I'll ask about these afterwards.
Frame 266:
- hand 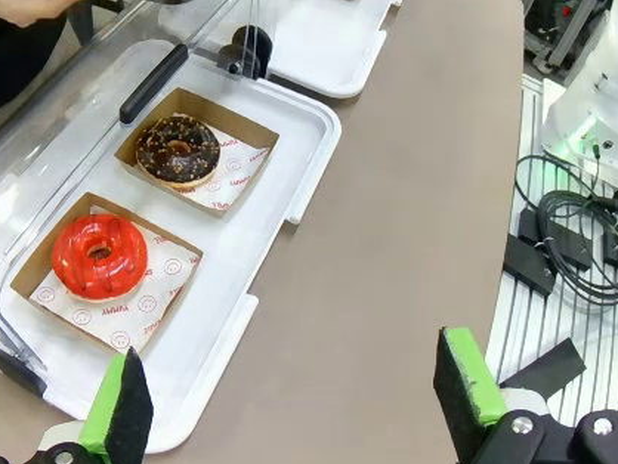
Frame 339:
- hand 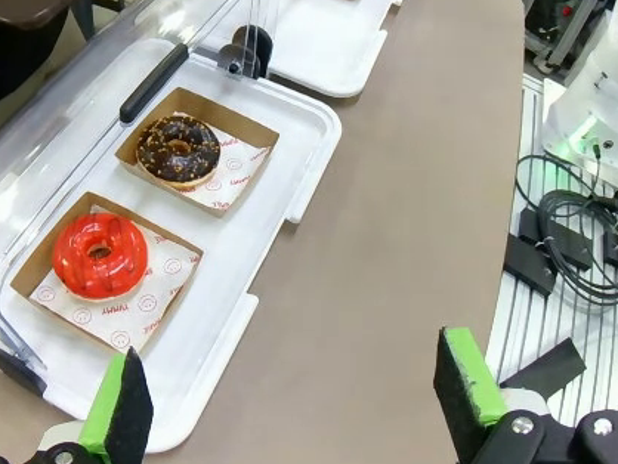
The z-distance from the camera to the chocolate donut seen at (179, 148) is 574 millimeters.
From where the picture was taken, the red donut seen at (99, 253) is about 487 millimeters away.
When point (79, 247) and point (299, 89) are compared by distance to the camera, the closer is point (79, 247).
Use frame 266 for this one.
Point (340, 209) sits 615 millimeters from the camera.
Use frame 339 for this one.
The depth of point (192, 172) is 566 millimeters.
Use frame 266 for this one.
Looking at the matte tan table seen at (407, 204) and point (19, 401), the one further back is the matte tan table seen at (407, 204).
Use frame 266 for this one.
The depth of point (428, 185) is 665 millimeters.
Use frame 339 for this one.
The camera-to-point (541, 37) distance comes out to 2409 millimeters.
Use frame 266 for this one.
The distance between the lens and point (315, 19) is 786 millimeters.
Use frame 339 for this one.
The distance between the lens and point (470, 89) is 787 millimeters.
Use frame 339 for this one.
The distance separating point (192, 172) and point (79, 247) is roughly 152 millimeters.
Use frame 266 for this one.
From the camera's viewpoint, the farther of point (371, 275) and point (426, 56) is point (426, 56).
